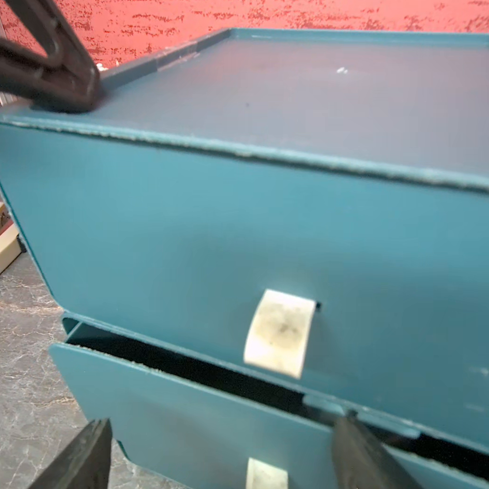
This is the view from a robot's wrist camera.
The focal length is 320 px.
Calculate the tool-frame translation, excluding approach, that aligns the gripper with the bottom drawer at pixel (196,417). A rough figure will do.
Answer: 10 mm to the left, 28 mm down.
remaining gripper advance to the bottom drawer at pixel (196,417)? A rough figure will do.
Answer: 29 mm.
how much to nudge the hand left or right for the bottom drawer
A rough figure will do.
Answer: 10 mm to the left.
